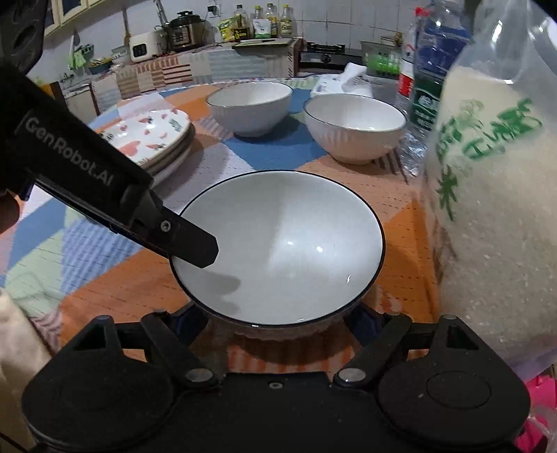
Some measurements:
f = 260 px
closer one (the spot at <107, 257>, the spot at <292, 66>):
spot at <107, 257>
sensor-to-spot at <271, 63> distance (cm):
107.9
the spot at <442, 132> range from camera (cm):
12.5
